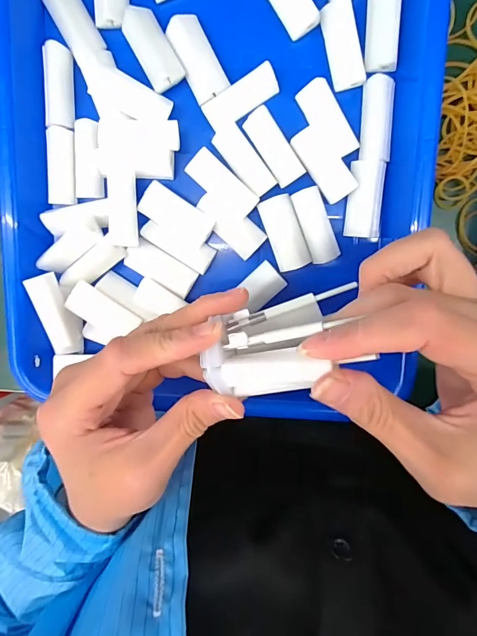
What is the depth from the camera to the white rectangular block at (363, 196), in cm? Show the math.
Edges: (370, 159), (361, 238)
Actual span across the view ≈ 4.8 cm
Span in the image = sqrt((370 - 361)^2 + (238 - 159)^2) = 80 px
Focal length ≈ 380 px
Distance = focal length * actual span / span in the image = 380 * 4.8 / 80 = 22.8 cm
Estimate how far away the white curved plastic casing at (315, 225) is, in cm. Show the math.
Edges: (303, 189), (328, 262)
Actual span across the view ≈ 4.8 cm
Span in the image = sqrt((328 - 303)^2 + (262 - 189)^2) = 77 px
Distance = focal length * actual span / span in the image = 380 * 4.8 / 77 = 23.7 cm
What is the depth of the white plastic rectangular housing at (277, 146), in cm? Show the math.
Edges: (251, 113), (295, 180)
Actual span across the view ≈ 4.9 cm
Span in the image = sqrt((295 - 251)^2 + (180 - 113)^2) = 80 px
Distance = focal length * actual span / span in the image = 380 * 4.9 / 80 = 23.3 cm
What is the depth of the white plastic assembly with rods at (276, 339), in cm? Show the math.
Edges: (200, 358), (344, 321)
Actual span across the view ≈ 6.6 cm
Span in the image = sqrt((344 - 200)^2 + (358 - 321)^2) = 149 px
Distance = focal length * actual span / span in the image = 380 * 6.6 / 149 = 16.8 cm
